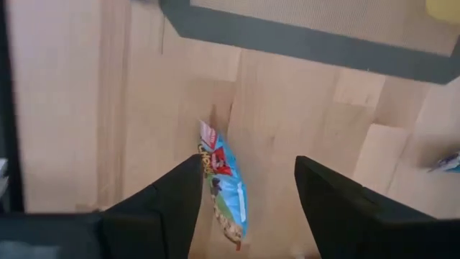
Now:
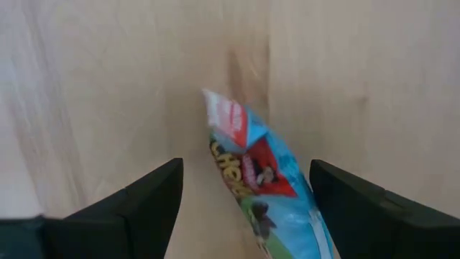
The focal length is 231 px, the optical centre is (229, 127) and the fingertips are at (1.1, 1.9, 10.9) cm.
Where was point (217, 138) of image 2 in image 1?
[202, 143]
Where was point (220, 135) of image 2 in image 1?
[203, 142]
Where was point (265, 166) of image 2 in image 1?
[221, 159]
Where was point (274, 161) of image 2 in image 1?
[225, 158]
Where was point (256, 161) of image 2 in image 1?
[217, 156]
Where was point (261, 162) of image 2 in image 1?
[219, 157]
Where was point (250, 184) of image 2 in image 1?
[213, 166]
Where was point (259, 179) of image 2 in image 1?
[217, 164]
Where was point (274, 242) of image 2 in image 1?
[219, 197]
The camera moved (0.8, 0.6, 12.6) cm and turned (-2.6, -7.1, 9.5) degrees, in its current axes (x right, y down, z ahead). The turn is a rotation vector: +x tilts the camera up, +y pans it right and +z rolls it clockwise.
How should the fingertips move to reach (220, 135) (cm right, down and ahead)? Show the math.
Match in image 1: (203, 142)
Lens distortion: small, but the point shifts too little to triangulate reliably
Estimated depth: about 10.5 cm
Right of the camera = (x - centre x) * depth / focal length = (220 - 229) * 10.5 / 231 = -0.4 cm
Down from the camera = (y - centre y) * depth / focal length = (135 - 127) * 10.5 / 231 = 0.4 cm
From the fingertips = (right, down, depth) - fingertips = (-0.4, 0.4, 10.5) - (1.1, 1.9, 10.9) = (-1.5, -1.5, -0.4) cm
Between the fingers? maybe
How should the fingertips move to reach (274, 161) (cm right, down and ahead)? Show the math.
Match in image 1: (225, 158)
Lens distortion: small, but the point shifts too little to triangulate reliably
Estimated depth: about 10.1 cm
Right of the camera = (x - centre x) * depth / focal length = (274 - 229) * 10.1 / 231 = 2.0 cm
Down from the camera = (y - centre y) * depth / focal length = (161 - 127) * 10.1 / 231 = 1.5 cm
From the fingertips = (right, down, depth) - fingertips = (2.0, 1.5, 10.1) - (1.1, 1.9, 10.9) = (0.9, -0.4, -0.8) cm
Between the fingers? yes
